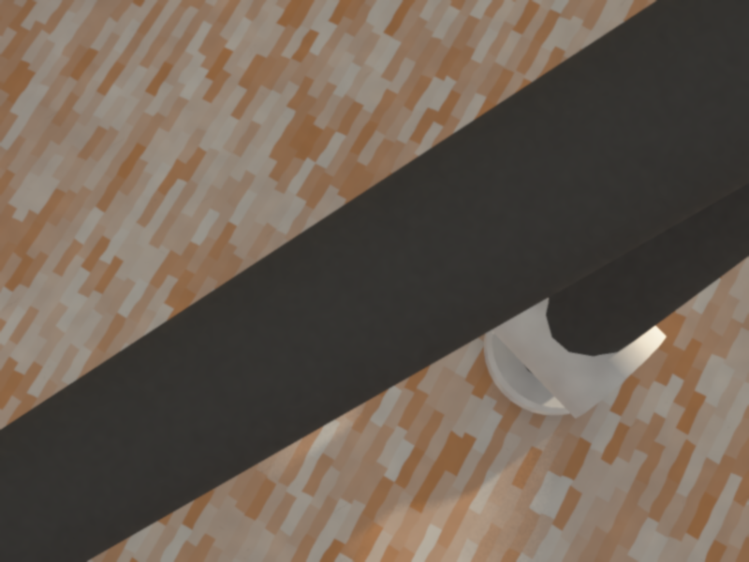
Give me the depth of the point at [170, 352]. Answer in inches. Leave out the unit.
10.4
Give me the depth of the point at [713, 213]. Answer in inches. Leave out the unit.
13.5
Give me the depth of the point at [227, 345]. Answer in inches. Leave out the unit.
10.0
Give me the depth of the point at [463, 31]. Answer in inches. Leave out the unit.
27.1
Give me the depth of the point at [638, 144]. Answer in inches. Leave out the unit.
8.6
